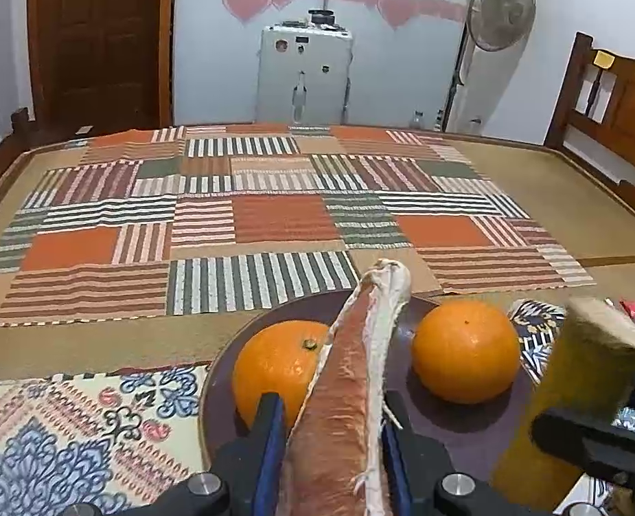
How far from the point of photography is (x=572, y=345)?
0.114 meters

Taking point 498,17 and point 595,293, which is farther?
point 498,17

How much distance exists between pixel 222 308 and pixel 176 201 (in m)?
0.324

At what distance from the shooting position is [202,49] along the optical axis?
1727 millimetres

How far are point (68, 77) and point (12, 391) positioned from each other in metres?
2.551

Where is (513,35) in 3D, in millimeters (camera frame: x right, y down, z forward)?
(819, -978, 1492)

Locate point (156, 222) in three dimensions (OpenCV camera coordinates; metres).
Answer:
(-0.291, -0.068, 0.724)

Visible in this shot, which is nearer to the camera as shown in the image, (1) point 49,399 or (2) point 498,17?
(1) point 49,399

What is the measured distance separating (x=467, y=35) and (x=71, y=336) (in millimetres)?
1864

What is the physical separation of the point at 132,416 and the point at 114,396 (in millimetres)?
20

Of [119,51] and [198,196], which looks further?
[119,51]

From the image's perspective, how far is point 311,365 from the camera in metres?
0.183

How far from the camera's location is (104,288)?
56.7 cm

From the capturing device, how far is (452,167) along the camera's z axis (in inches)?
43.23

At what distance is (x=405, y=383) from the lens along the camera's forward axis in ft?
0.791

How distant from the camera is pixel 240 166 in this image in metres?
0.946

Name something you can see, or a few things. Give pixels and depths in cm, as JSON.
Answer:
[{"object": "patchwork mat", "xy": [263, 225], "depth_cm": 74.4}, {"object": "long pink pomelo wedge", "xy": [347, 473], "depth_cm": 7.9}, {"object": "dark round plate", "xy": [470, 439], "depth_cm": 21.0}, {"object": "stick", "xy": [572, 396], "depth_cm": 11.4}]

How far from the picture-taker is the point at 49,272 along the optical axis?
0.587 m
